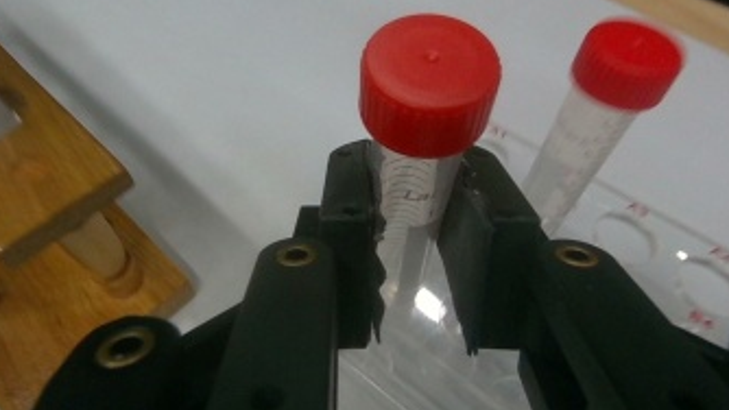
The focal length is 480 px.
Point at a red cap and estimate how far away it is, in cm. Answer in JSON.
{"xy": [431, 64], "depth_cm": 5.5}
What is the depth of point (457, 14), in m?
0.320
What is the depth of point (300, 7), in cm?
31.6
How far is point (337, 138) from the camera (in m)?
0.248
